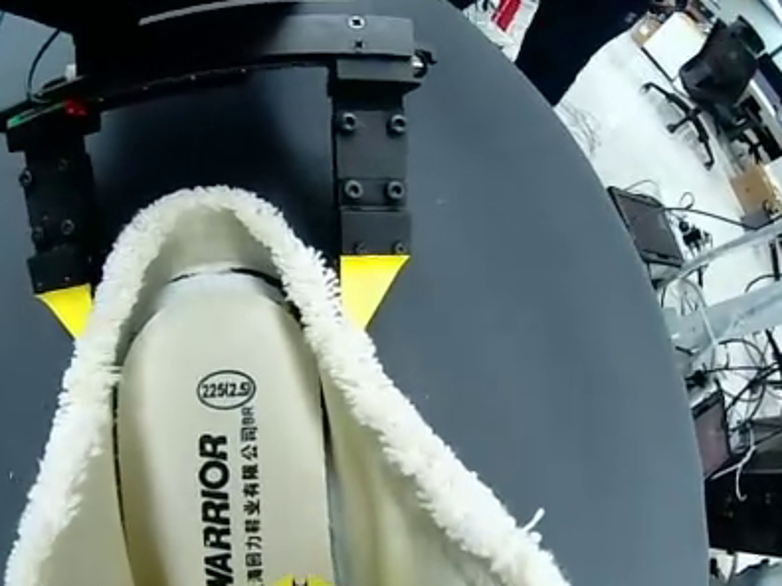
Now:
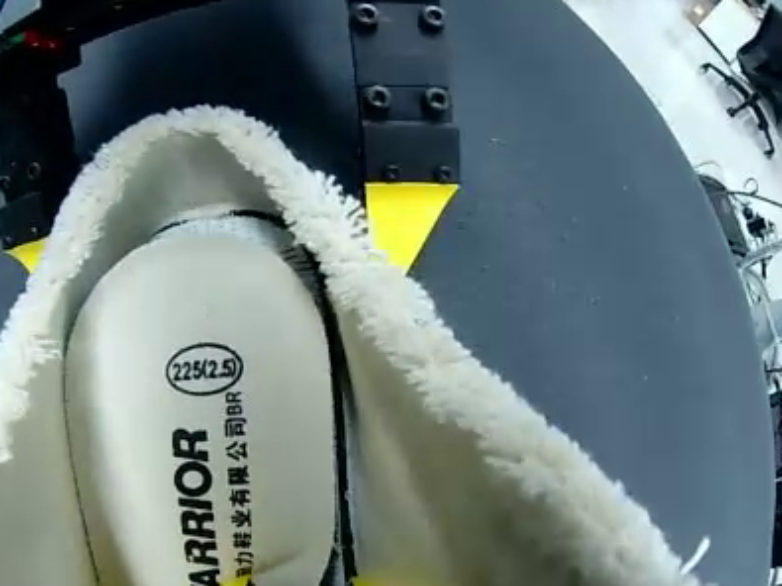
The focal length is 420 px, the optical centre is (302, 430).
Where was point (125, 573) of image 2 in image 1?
[156, 556]
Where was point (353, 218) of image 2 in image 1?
[330, 285]
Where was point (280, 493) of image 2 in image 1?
[283, 486]
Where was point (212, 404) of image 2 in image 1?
[232, 416]
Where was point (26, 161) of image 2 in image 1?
[60, 217]
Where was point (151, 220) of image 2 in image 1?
[170, 273]
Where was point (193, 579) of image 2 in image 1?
[207, 562]
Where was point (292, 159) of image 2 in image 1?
[292, 236]
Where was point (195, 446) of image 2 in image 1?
[216, 448]
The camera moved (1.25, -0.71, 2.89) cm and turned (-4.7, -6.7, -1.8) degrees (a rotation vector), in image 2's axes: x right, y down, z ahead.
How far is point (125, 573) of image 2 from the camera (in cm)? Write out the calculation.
Same point in image 1: (156, 556)
Lens distortion: too large to triangulate
Estimated depth ≈ 9.2 cm
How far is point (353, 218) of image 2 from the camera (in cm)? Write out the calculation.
Same point in image 1: (330, 285)
Lens distortion: too large to triangulate
Estimated depth ≈ 6.7 cm
